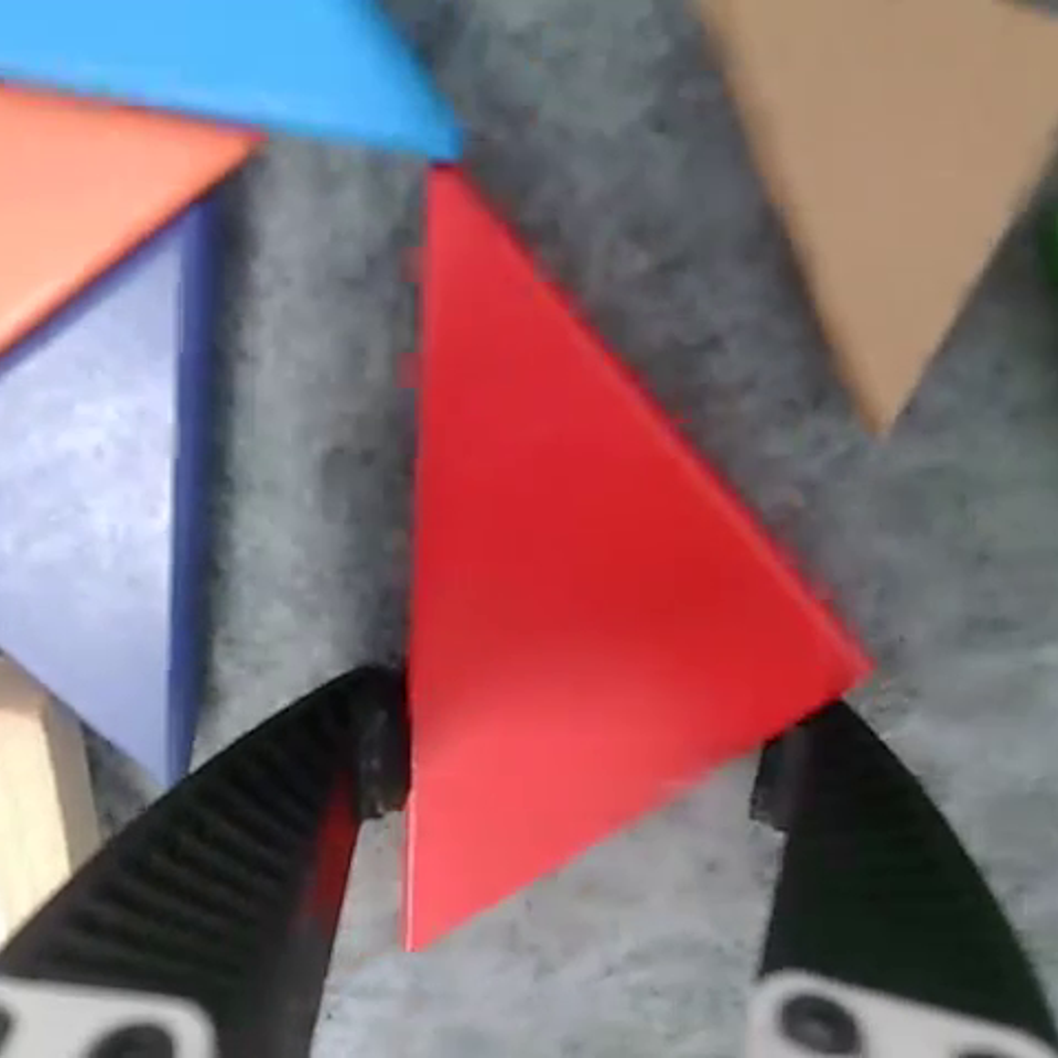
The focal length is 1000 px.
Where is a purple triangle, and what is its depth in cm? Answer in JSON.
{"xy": [67, 497], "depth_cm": 10.0}
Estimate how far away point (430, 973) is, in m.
0.140
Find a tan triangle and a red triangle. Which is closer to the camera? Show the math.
Tan triangle: at (893, 155), depth ~ 7.5 cm
Red triangle: at (596, 574), depth ~ 10.2 cm
Comparison: 7.5 < 10.2
Closer to the camera: tan triangle
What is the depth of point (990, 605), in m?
0.107
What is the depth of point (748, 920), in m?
0.131
